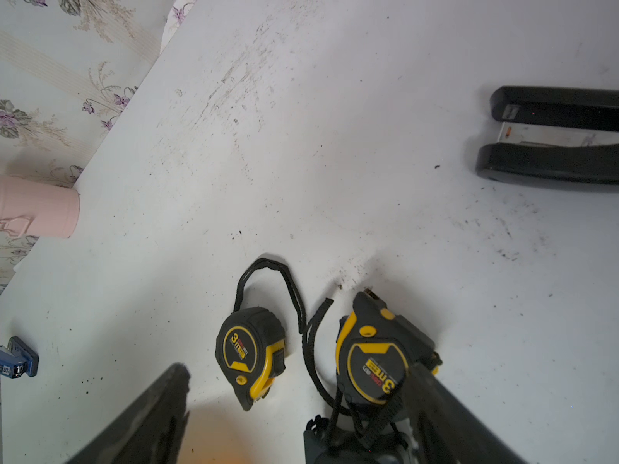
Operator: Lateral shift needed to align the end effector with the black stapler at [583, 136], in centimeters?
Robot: Right by 15.5 cm
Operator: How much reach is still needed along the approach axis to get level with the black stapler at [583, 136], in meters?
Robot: 0.084 m
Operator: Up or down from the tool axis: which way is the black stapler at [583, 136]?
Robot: Up
